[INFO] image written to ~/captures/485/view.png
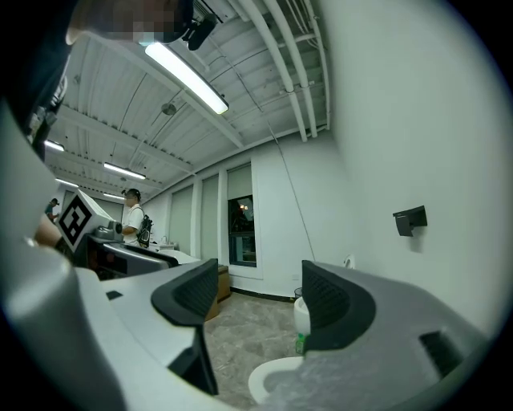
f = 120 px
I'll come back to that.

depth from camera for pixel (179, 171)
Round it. 3.3 m
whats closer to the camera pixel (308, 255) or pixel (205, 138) Pixel (308, 255)
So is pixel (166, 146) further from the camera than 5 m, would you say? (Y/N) N
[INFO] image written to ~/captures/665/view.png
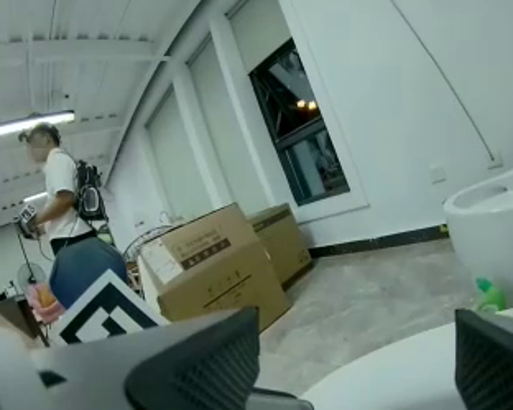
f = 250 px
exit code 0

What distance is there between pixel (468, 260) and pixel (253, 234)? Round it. 1.1 m
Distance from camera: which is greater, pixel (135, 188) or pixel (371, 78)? Pixel (135, 188)
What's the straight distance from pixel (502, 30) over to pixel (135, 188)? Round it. 6.1 m
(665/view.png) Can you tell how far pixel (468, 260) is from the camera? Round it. 0.6 m
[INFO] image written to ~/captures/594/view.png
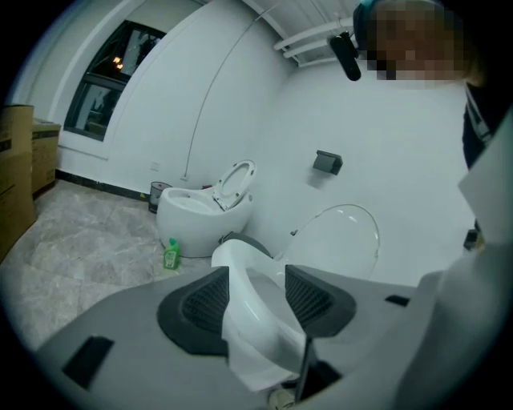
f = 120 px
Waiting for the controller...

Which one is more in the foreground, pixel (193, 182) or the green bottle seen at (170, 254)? The green bottle seen at (170, 254)
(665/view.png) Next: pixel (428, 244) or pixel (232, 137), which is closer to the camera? Pixel (428, 244)
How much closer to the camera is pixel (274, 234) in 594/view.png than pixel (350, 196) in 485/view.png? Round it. 0.4 m
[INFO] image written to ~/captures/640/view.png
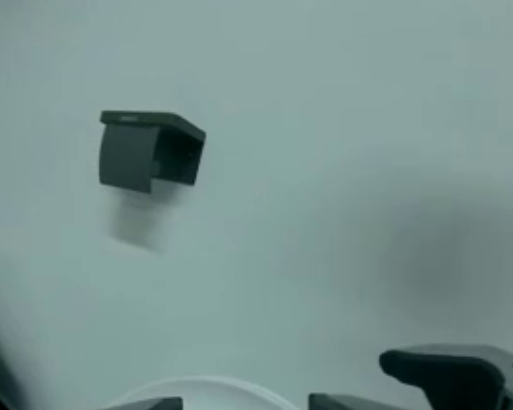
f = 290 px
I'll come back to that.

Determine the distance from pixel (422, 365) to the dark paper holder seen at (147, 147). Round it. 0.5 m
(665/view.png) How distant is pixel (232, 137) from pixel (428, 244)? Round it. 2.3 m
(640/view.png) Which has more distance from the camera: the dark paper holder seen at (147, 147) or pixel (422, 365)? The dark paper holder seen at (147, 147)
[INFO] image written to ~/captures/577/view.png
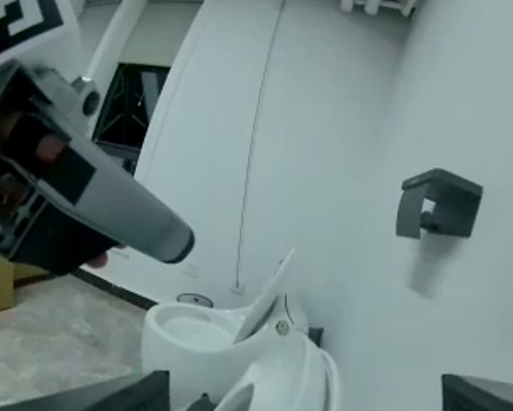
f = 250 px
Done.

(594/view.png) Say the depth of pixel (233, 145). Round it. 1.4 m
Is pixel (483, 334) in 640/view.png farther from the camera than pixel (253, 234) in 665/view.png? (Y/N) N
